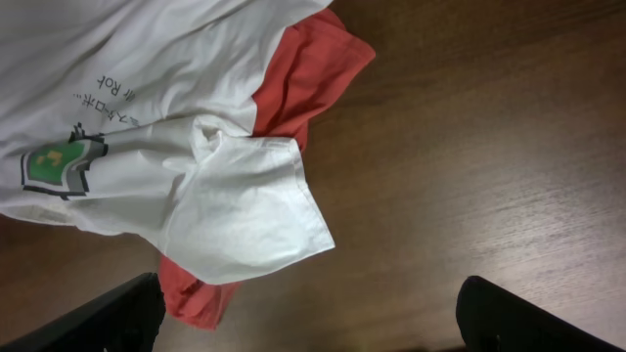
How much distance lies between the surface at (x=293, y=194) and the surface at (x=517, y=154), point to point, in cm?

23.6 cm

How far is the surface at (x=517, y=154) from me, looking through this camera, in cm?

32.2 cm

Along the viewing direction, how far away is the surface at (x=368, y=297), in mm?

383 mm

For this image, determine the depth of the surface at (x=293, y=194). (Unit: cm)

35.2 cm

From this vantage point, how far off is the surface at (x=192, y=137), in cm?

35.0 cm

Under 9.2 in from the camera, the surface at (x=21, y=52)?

no

